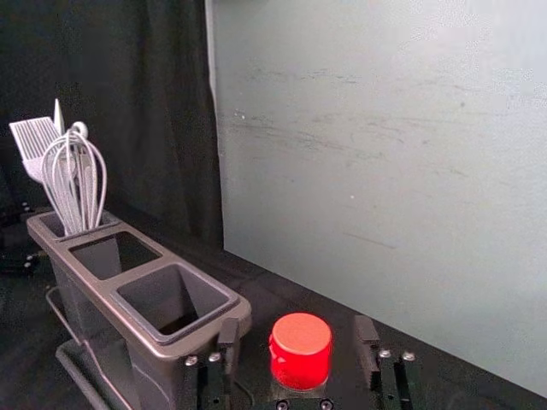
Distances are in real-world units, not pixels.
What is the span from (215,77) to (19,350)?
746mm

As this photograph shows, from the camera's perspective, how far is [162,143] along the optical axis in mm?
913

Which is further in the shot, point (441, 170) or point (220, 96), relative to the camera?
point (220, 96)

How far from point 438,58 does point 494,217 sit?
0.291m

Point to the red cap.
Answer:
[300, 351]

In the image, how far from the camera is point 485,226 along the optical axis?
595 mm

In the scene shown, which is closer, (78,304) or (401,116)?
(78,304)

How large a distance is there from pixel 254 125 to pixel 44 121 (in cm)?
61.9

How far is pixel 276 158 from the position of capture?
2.787 feet

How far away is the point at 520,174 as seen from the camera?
54.1 cm

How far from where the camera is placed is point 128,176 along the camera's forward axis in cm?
89.4

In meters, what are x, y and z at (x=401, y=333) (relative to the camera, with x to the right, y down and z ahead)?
(0.157, 0.157, 0.410)

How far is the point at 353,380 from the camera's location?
0.352 meters

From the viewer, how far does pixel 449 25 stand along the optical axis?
54.2cm

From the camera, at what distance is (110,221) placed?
11.48 inches

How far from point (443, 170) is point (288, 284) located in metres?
0.358

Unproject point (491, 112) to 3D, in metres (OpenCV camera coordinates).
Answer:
(0.355, -0.152, 0.541)

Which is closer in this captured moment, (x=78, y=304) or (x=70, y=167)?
(x=70, y=167)
